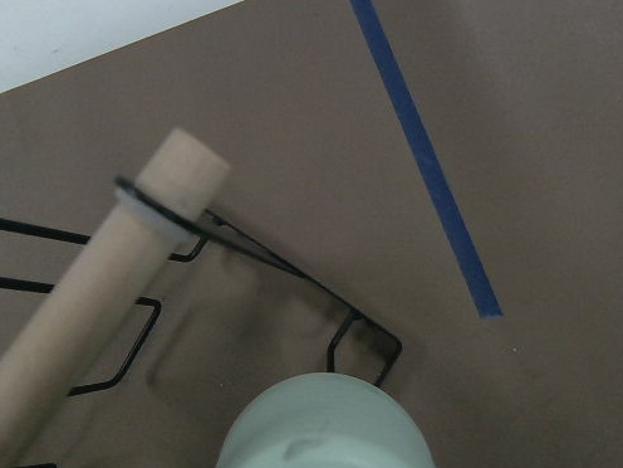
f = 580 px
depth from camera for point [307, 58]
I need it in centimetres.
30 cm
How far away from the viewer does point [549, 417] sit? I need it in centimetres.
27 cm
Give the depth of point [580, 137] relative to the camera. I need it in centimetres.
28 cm
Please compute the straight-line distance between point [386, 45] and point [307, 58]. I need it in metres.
0.04 m
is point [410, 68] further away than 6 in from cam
yes
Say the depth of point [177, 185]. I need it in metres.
0.11 m
